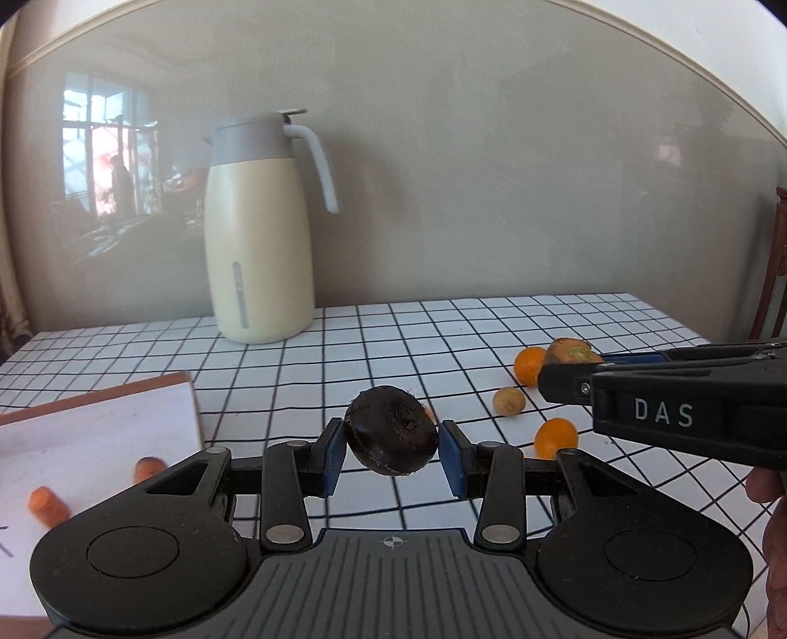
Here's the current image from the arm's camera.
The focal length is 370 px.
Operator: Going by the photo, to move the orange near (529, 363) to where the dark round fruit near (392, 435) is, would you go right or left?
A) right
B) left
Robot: B)
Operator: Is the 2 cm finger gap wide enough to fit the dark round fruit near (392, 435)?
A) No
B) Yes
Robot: A)
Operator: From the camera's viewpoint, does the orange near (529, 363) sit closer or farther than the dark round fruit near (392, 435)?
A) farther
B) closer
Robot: A)
